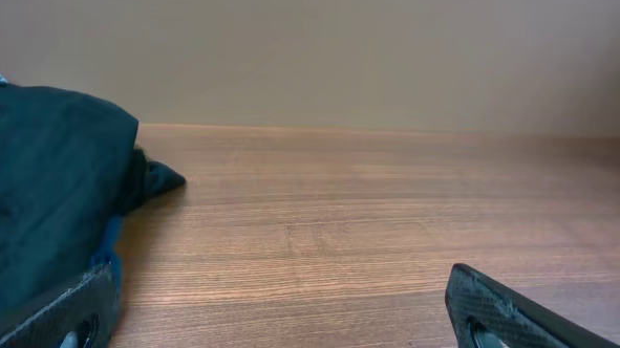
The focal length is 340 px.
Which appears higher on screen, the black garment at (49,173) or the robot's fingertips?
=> the black garment at (49,173)
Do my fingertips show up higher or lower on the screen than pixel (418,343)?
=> higher
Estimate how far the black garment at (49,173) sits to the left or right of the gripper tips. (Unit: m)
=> left: 0.196
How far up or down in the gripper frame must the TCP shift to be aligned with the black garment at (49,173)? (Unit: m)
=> down: 0.062
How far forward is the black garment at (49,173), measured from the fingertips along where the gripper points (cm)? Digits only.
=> 17.7
